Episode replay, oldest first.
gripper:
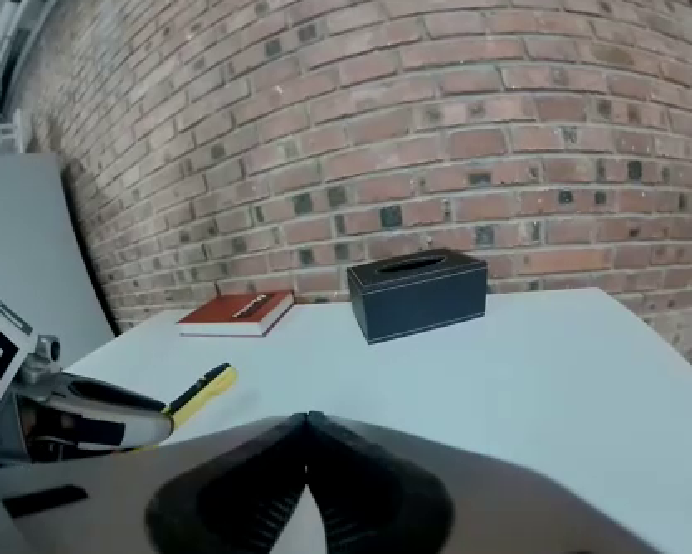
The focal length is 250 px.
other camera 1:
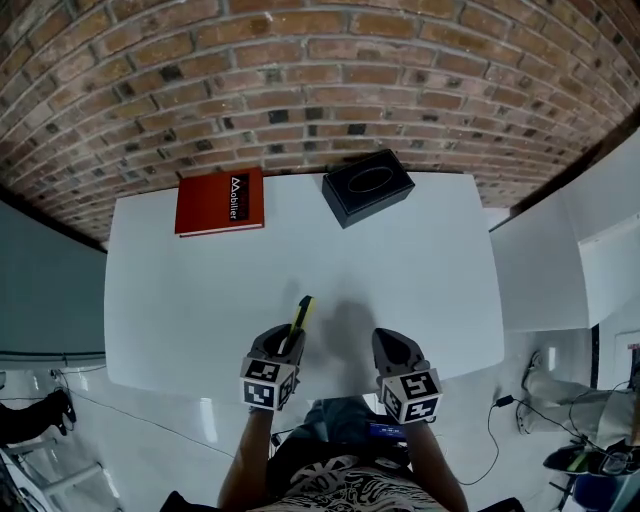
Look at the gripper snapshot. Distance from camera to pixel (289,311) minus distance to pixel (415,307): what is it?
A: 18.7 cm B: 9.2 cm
A
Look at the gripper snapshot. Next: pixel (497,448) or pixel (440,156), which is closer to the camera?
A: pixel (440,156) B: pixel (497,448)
B
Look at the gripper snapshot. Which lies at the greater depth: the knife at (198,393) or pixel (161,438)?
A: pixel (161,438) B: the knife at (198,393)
B
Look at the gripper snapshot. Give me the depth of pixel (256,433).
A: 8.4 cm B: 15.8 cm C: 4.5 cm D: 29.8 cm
A
